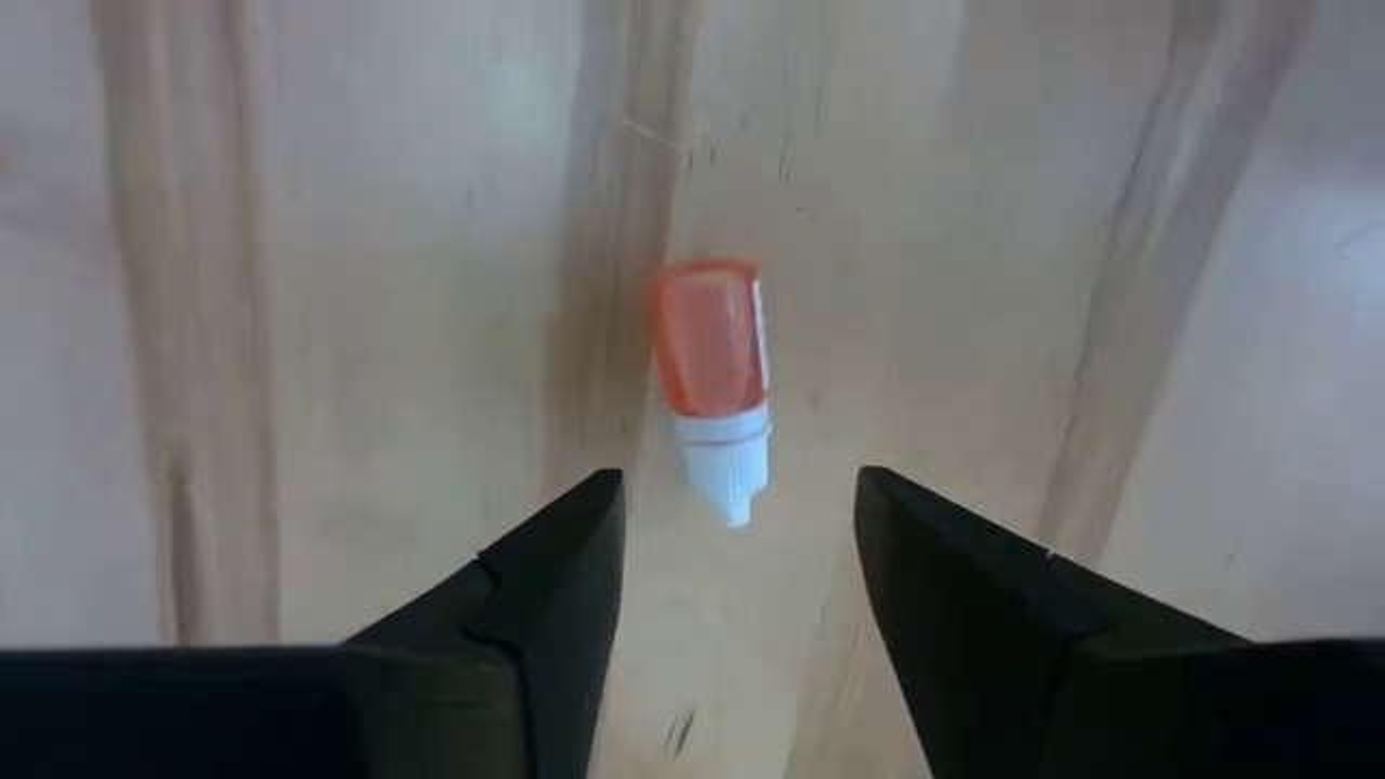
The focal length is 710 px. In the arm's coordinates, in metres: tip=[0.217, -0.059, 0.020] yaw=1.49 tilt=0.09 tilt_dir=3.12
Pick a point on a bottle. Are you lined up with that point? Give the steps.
Bottle: at (708, 310)
Where the gripper would land: (749, 461)
Error right in the picture ≈ -0.007 m
Error up in the picture ≈ 0.027 m
Picture right, in the arm's axes = (cos(yaw), sin(yaw)) = (cos(1.49), sin(1.49)) = (0.081, 0.997)
Picture up, in the arm's axes = (-sin(yaw), cos(yaw)) = (-0.997, 0.081)
Move = error right · picture right + error up · picture up = -0.007 · (0.081, 0.997) + 0.027 · (-0.997, 0.081) = (-0.027, -0.005) m
Goal = tip + move = (0.217, -0.059) + (-0.027, -0.005) = (0.190, -0.064) m
Length of the move = √((-0.027)² + (-0.005)²) = 0.027 m
Lined up (within 0.02 m)? 0.027 ≥ 0.02, so no
